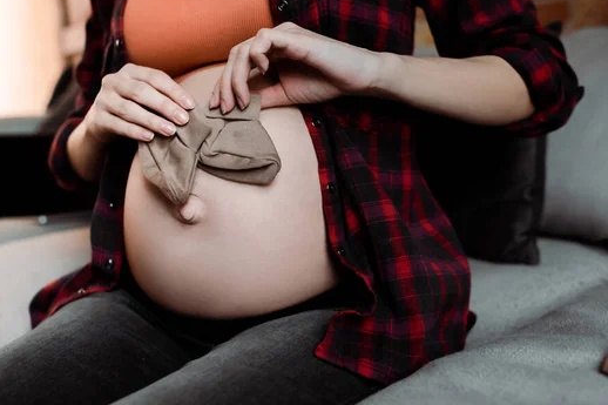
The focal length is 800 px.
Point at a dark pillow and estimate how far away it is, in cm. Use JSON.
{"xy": [487, 186], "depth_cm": 128.8}
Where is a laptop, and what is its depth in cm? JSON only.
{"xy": [20, 177], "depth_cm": 171.3}
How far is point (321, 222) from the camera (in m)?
0.996
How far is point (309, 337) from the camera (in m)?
0.959
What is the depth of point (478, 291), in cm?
121.0
